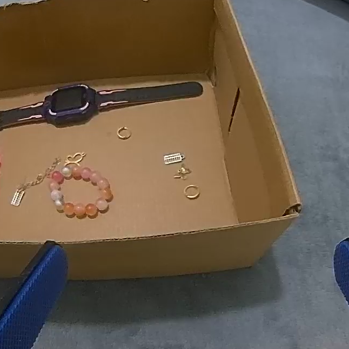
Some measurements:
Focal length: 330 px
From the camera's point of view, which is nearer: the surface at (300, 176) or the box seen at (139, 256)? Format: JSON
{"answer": "box seen at (139, 256)"}
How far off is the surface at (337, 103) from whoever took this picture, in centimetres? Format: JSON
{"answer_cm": 33}
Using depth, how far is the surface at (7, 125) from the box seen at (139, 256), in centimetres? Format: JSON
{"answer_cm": 22}
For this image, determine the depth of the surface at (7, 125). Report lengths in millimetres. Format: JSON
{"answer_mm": 308}
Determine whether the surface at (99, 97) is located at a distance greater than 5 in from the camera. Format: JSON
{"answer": true}
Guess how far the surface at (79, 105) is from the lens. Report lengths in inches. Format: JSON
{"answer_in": 12}
